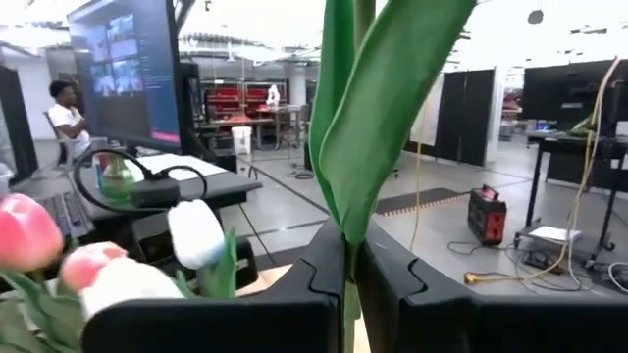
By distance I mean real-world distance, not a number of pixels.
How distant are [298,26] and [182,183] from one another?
5542 mm

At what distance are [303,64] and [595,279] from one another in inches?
203.00

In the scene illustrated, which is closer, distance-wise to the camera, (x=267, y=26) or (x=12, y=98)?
(x=12, y=98)

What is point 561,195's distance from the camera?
4023mm

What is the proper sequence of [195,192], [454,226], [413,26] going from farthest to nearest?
[454,226]
[195,192]
[413,26]

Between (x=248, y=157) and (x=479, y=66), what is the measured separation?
14.954 ft

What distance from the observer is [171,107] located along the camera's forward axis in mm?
774

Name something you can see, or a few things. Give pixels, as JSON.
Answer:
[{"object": "person", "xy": [67, 117]}]

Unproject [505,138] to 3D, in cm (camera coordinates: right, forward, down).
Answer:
(360.9, 602.0, -76.4)

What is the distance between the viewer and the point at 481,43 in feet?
18.068

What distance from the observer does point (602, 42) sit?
14.550 ft

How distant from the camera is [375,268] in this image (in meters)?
0.072

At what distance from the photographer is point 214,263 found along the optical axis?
0.213 m

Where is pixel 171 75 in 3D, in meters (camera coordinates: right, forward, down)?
(-0.349, 0.749, -0.247)

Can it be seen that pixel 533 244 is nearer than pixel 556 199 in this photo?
Yes

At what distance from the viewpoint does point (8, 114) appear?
3.935 metres

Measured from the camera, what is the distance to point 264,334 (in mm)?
35

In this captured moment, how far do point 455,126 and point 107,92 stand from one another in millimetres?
6046
